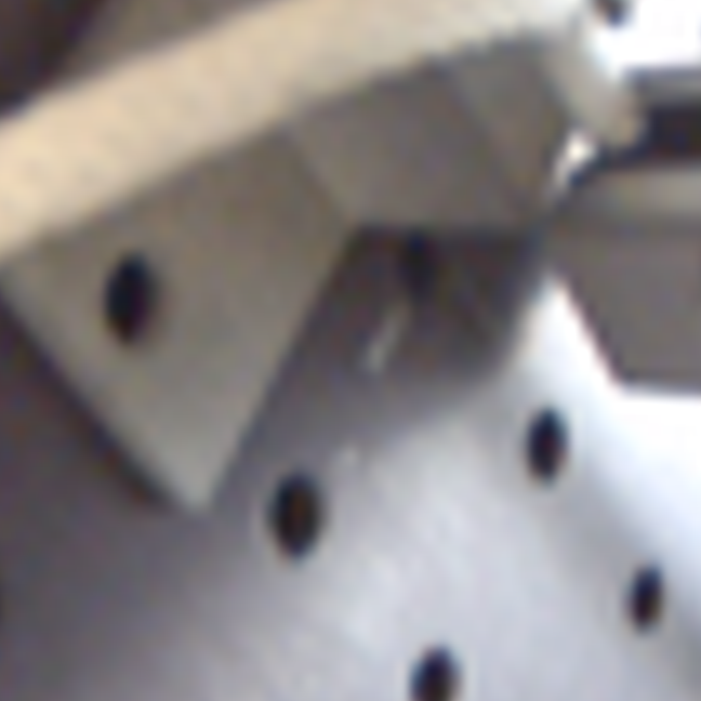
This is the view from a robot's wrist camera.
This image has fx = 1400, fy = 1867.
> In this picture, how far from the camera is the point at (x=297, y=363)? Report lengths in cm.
It's about 13.7cm away.
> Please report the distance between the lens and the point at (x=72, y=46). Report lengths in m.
0.120m, roughly.
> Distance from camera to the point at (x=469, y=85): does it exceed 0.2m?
no
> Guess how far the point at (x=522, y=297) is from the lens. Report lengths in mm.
It's roughly 155mm from the lens.
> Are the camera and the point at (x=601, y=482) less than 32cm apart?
yes
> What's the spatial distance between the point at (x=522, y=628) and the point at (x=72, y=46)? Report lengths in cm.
Straight line: 7.3cm.
